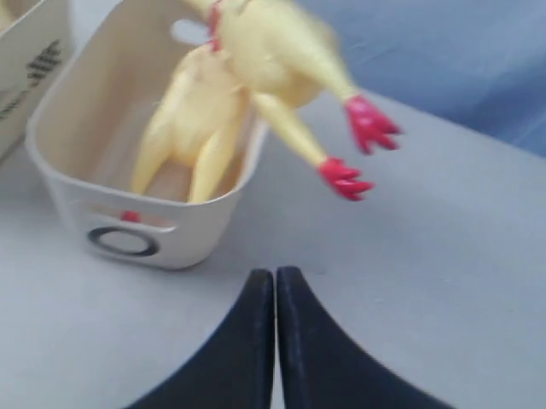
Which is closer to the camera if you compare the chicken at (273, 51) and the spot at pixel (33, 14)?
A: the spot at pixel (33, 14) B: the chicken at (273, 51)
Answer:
B
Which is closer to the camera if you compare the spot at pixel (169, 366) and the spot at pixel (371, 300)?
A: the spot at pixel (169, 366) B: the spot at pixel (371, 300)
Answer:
A
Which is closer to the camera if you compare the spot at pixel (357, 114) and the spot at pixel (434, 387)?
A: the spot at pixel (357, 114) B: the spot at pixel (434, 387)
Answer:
A
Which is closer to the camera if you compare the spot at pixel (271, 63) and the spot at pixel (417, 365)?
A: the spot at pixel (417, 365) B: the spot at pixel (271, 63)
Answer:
B
